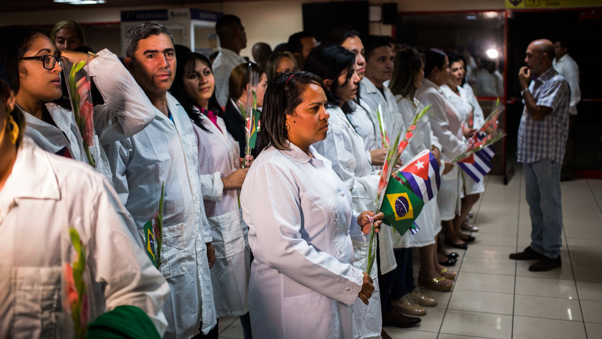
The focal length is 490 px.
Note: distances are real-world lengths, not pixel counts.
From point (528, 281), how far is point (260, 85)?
2.62 meters

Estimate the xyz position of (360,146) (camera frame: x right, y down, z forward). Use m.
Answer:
(0.32, -0.12, 2.65)

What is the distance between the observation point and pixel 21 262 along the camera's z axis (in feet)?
3.28

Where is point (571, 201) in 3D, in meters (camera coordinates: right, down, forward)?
(3.48, 0.41, 6.34)

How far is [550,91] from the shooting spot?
417 centimetres

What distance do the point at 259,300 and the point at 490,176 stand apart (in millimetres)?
7355

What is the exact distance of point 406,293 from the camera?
3.45 meters

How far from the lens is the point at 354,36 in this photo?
10.9 feet

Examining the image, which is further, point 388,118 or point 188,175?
point 388,118

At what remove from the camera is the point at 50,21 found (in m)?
5.64

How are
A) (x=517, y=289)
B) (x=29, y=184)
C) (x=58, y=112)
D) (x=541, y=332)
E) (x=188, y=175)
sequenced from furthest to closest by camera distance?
(x=517, y=289) → (x=541, y=332) → (x=188, y=175) → (x=58, y=112) → (x=29, y=184)

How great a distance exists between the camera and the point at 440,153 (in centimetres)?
386

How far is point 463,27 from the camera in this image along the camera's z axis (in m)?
8.24

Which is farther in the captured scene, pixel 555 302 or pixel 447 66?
pixel 447 66

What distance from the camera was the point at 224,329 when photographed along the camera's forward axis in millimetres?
3203

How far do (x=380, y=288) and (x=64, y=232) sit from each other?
7.96 ft

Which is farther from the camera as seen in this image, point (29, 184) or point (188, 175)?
point (188, 175)

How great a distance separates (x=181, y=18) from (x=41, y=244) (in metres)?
7.65

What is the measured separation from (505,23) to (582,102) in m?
1.78

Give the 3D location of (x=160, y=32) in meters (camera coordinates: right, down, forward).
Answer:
(-0.59, -0.57, 2.06)

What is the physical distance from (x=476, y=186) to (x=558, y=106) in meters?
1.15

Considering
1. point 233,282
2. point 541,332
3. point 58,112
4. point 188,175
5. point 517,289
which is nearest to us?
point 58,112

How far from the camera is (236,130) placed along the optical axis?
109 inches
